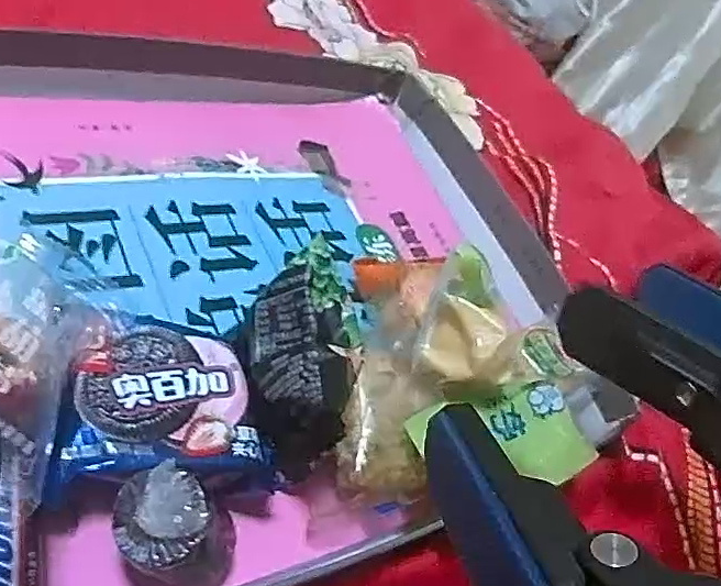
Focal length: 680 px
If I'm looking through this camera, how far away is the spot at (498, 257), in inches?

Estimated at 13.1 inches.

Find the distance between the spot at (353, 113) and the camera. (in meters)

Roughly 0.352 meters.

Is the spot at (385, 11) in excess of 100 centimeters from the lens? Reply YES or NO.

NO

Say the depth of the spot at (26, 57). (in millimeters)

245 millimeters from the camera.

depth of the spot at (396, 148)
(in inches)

Close to 13.9 inches.

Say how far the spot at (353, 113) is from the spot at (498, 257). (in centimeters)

The distance is about 10.7 centimeters.

